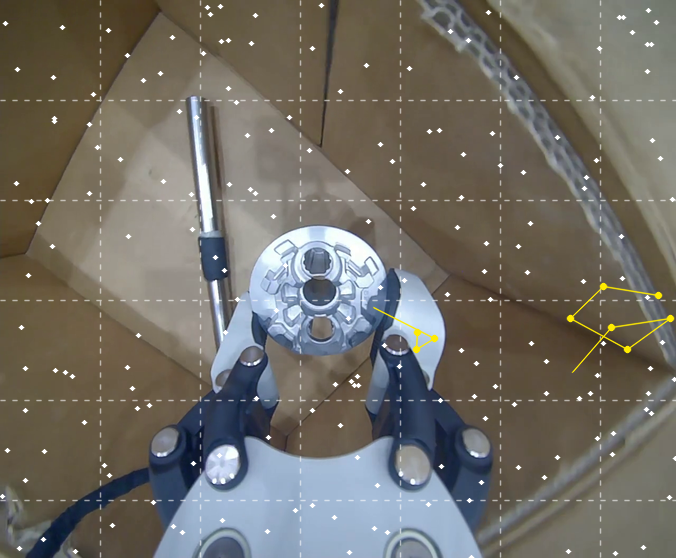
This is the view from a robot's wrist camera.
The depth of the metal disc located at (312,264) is 11 cm.
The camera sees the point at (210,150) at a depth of 17 cm.
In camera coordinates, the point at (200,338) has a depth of 22 cm.
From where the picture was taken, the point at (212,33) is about 13 cm away.
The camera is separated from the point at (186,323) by 21 cm.
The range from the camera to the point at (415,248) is 21 cm.
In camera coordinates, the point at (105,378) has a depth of 18 cm.
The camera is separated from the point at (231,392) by 8 cm.
